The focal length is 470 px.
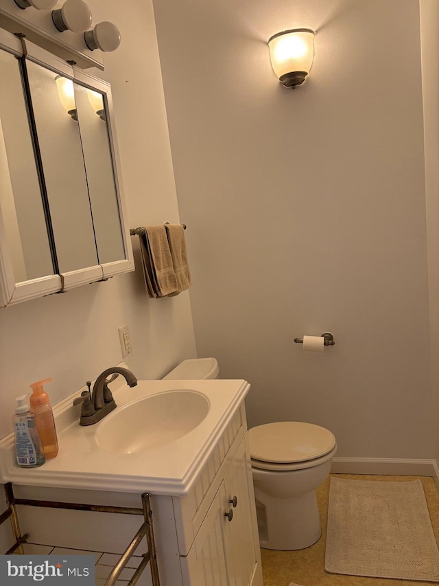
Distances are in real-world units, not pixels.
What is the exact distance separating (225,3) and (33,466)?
2.21m

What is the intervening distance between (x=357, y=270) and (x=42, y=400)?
1.64 meters

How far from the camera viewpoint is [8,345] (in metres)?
1.28

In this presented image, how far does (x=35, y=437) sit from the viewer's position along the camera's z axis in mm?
1212

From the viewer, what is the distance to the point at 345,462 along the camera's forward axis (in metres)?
2.52

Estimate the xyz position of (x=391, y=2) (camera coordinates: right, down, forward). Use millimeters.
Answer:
(764, -1291, 2094)

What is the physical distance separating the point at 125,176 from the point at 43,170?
654 millimetres

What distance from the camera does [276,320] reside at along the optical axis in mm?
2498

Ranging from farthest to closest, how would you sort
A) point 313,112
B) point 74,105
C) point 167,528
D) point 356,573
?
point 313,112, point 356,573, point 74,105, point 167,528

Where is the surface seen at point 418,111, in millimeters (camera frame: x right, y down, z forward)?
(904, -824, 2143)

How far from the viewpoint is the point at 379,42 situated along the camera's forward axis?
84.2 inches

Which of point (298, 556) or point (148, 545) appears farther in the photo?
point (298, 556)

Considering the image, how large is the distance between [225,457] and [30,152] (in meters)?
1.04

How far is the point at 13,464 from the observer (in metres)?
1.22

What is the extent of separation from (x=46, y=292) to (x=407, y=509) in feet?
6.18

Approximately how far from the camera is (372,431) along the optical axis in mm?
2463

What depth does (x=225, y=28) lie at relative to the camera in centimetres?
233

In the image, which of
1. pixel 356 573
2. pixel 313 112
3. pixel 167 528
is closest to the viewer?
pixel 167 528

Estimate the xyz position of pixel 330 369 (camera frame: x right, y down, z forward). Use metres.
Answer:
(0.58, 0.40, 2.46)

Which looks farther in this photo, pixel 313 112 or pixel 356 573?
pixel 313 112

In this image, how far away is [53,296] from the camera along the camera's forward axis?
57.7 inches

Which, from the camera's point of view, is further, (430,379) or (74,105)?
(430,379)

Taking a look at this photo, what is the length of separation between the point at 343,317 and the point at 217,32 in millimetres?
1555
